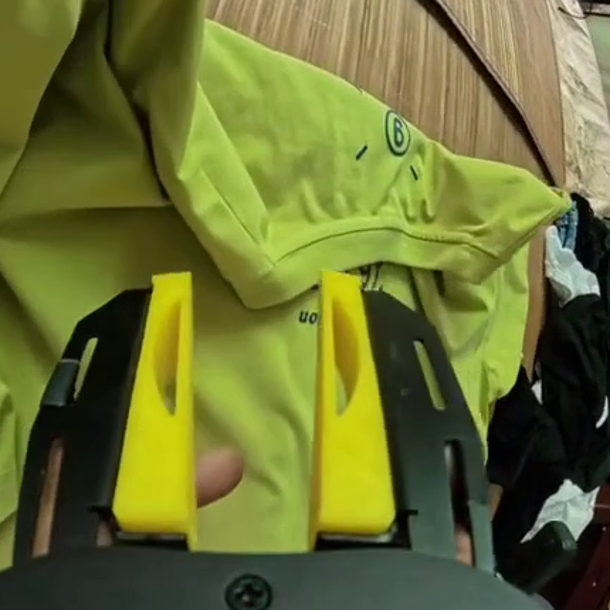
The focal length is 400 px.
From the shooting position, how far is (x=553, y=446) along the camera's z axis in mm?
603

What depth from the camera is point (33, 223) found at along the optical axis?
13.8cm

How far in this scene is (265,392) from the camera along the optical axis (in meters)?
0.24

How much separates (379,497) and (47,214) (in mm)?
159

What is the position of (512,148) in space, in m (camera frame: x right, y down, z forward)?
(0.318, -0.227, 0.534)

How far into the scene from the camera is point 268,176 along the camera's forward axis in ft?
0.72

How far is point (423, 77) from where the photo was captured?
35.5cm

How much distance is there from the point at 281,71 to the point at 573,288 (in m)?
0.73

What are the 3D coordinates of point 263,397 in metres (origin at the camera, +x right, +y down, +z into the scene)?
(-0.025, 0.057, 0.242)

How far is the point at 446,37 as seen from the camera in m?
0.39

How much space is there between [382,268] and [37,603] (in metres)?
0.29

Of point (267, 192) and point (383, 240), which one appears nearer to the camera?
point (267, 192)

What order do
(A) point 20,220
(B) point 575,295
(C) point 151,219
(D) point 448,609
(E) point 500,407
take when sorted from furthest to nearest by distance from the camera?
(B) point 575,295, (E) point 500,407, (C) point 151,219, (A) point 20,220, (D) point 448,609

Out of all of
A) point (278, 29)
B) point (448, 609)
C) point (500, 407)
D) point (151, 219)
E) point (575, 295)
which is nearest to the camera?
point (448, 609)

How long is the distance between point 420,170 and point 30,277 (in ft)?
0.96

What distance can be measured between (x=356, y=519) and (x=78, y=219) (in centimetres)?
15.8

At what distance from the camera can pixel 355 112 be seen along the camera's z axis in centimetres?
25.9

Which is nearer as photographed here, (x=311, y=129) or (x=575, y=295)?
(x=311, y=129)

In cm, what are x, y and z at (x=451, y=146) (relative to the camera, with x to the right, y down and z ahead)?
(16.3, -16.7, 40.1)

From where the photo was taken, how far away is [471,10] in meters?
0.43

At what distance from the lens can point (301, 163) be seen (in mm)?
234

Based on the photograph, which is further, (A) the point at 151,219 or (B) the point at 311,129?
(B) the point at 311,129

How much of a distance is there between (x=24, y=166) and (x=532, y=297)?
734 mm
